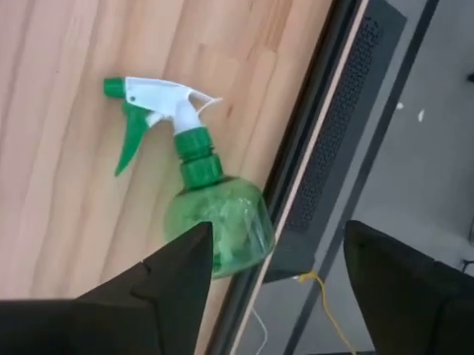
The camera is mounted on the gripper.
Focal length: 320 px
**distance from fingertips to the green-and-white spray bottle at (219, 198)? No need to be exact. Answer in a sentence.**
The separation between the fingertips and the green-and-white spray bottle at (219, 198) measures 0.14 metres.

